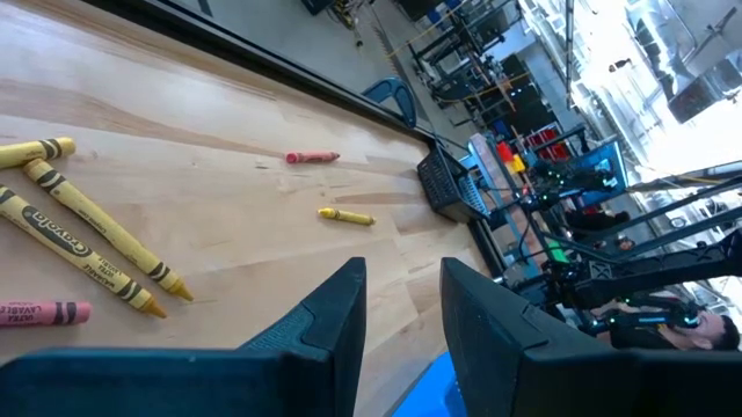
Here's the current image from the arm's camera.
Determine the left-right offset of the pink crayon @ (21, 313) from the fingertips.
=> 140 mm to the left
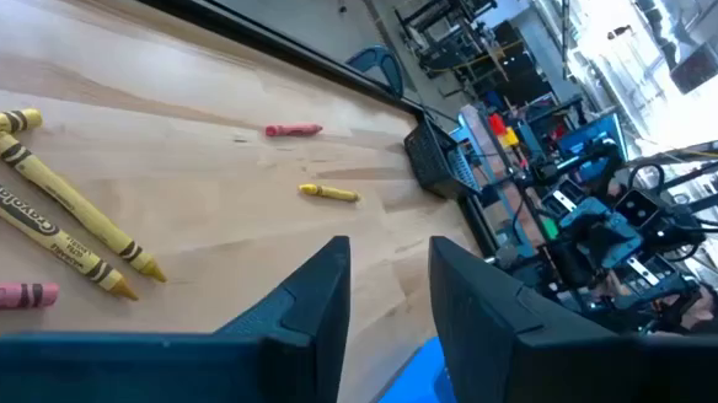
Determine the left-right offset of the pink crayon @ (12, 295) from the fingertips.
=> 135 mm to the left
